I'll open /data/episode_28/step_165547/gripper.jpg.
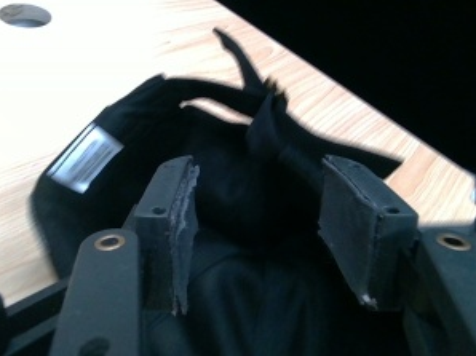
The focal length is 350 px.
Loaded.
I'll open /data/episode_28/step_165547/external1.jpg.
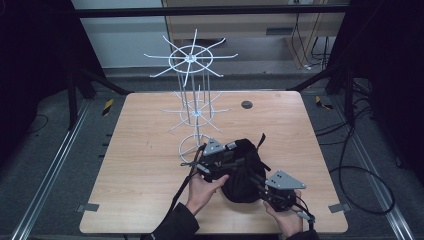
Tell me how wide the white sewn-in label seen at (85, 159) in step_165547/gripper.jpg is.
approximately 1.8 cm
